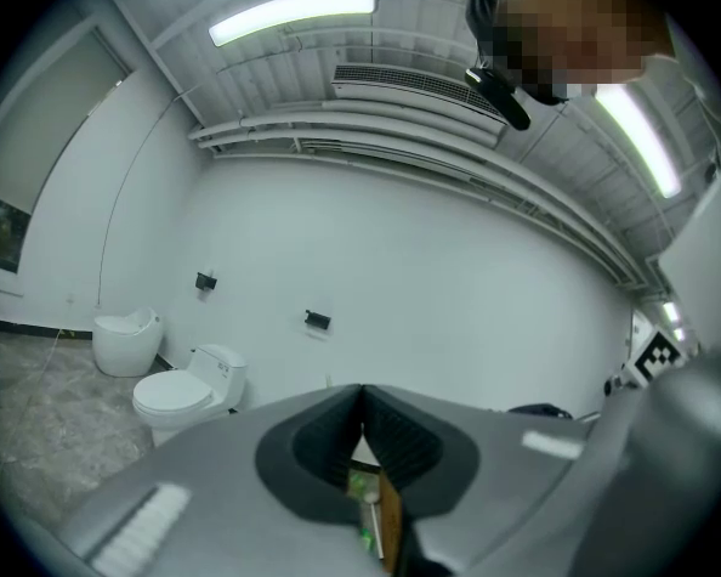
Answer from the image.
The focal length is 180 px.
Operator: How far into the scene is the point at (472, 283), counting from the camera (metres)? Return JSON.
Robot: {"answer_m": 1.373}
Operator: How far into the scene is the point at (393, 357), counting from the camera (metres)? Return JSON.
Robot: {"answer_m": 1.268}
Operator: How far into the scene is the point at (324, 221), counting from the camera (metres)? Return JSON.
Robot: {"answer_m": 1.525}
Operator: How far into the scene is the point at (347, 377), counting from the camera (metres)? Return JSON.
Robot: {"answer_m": 1.252}
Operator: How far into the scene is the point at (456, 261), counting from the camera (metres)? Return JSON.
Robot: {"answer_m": 1.416}
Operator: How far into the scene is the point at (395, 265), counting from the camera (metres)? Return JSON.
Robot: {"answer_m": 1.417}
